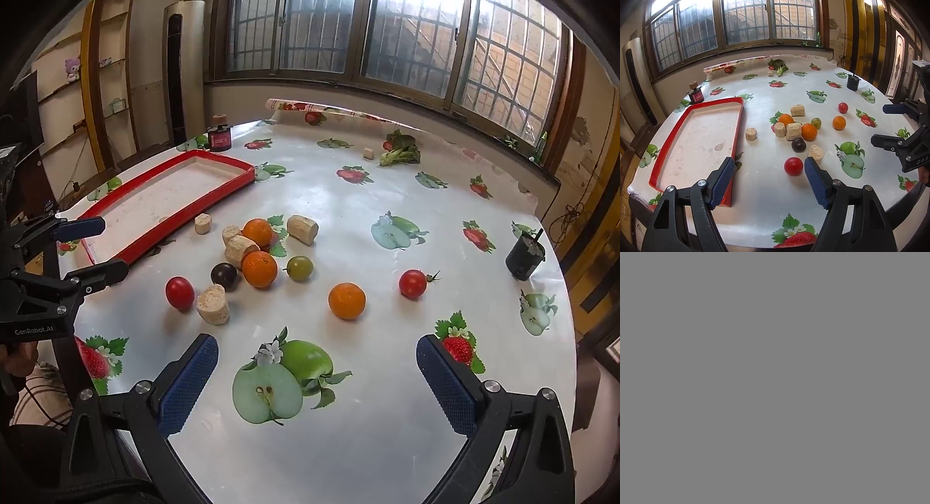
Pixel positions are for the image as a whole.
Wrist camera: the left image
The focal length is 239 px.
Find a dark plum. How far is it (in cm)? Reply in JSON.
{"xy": [224, 274], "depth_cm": 22.5}
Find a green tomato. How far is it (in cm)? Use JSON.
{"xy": [299, 267], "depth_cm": 24.3}
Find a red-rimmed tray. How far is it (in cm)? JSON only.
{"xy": [216, 194], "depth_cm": 32.2}
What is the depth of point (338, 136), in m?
0.615
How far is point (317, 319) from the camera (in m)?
0.227
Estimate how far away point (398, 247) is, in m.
0.308
